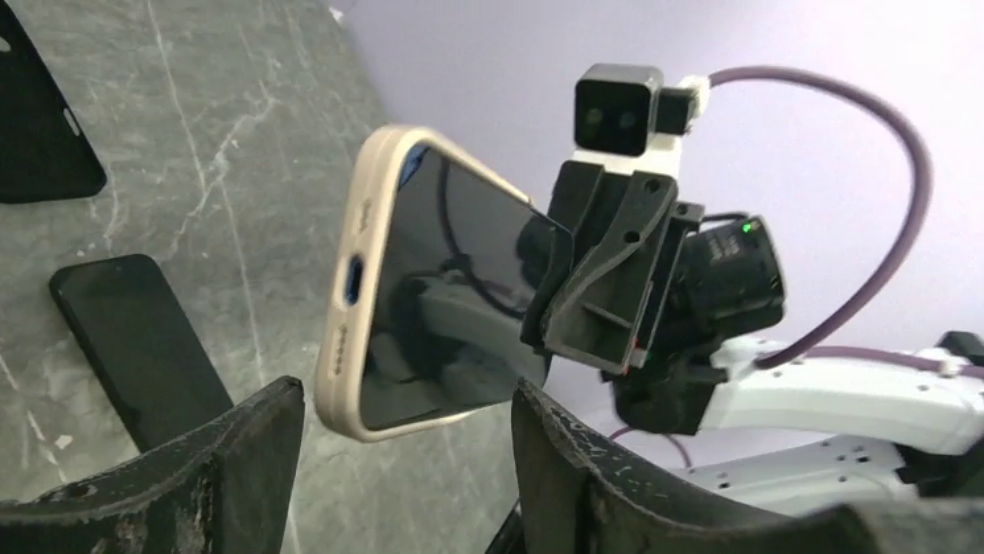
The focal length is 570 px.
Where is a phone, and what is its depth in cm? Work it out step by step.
Location: (115, 298)
Edges: (93, 368), (185, 317)
Size in the image = sqrt((185 - 93)^2 + (368 - 317)^2) = 105 px
Physical size ≈ 6.9 cm
Distance from the camera = focal length * physical size / size in the image = 570 * 6.9 / 105 = 37.5 cm
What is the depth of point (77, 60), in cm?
41.8
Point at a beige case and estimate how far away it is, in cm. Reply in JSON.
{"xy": [379, 164], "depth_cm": 12.4}
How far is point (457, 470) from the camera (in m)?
0.57
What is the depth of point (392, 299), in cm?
13.3
